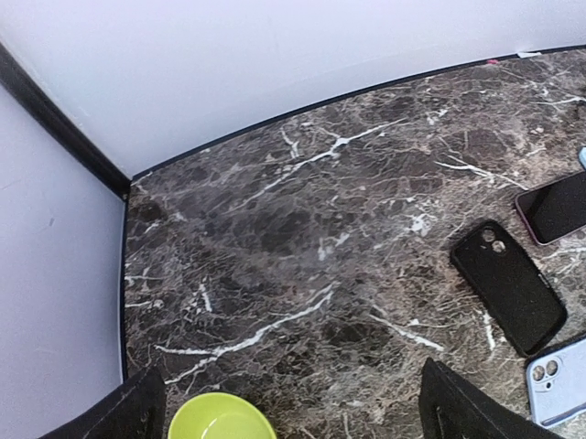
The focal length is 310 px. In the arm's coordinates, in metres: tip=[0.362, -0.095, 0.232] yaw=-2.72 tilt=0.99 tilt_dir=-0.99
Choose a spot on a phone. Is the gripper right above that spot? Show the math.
Phone: at (517, 294)
Spot straight below the gripper: (344, 389)
Error right in the image ≈ 0.195 m
Error up in the image ≈ 0.067 m
Image right, in the arm's axes = (cos(yaw), sin(yaw)) = (cos(-2.72), sin(-2.72)) = (-0.912, -0.409)
Image up, in the arm's axes = (-sin(yaw), cos(yaw)) = (0.409, -0.912)
Move = error right × image right + error up × image up = 0.195 × (-0.912, -0.409) + 0.067 × (0.409, -0.912) = (-0.150, -0.141) m
Target = tip + move = (0.362, -0.095) + (-0.150, -0.141) = (0.212, -0.236) m
Length of the move = √((-0.150)² + (-0.141)²) = 0.206 m
Lined up (within 0.02 m)? 0.206 ≥ 0.02, so no
